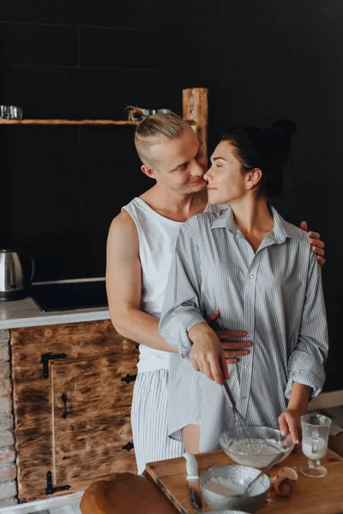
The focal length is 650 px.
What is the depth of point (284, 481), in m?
1.296
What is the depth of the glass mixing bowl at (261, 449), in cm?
143.1
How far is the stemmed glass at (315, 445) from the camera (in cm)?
141.5
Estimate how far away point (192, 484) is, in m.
1.322
